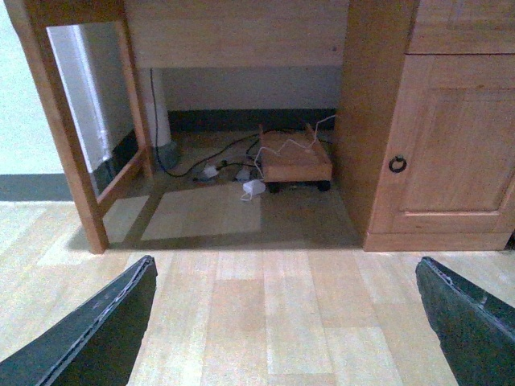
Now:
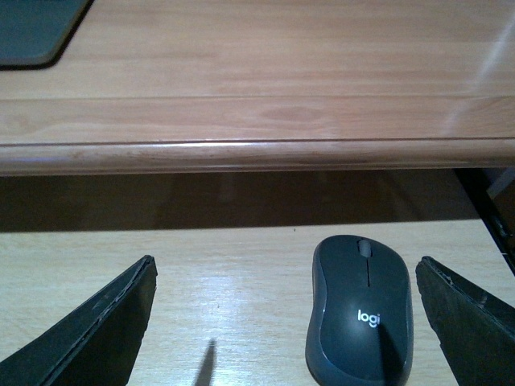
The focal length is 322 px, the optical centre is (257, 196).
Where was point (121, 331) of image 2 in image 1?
on the gripper
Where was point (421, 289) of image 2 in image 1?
on the gripper
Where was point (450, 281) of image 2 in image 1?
on the gripper
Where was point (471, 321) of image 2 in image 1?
on the gripper
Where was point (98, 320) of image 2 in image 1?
on the gripper
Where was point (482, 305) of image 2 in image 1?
on the gripper
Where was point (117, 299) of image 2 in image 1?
on the gripper
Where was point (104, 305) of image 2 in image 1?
on the gripper
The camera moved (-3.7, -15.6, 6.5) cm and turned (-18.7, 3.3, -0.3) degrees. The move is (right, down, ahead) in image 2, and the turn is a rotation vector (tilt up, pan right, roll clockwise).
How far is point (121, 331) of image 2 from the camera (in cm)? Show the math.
Same point in image 1: it moves with the camera, so can't triangulate
Depth by eye ≈ 8.0 cm
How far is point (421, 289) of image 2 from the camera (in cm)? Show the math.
Same point in image 1: it moves with the camera, so can't triangulate
Depth by eye ≈ 10.0 cm
